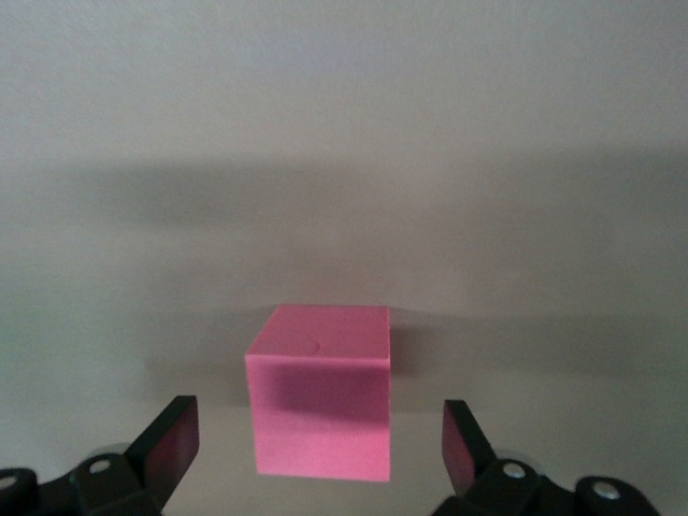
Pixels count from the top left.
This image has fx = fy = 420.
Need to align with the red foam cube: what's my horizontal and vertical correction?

left by 0.001 m / up by 0.005 m

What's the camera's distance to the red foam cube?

0.166 m

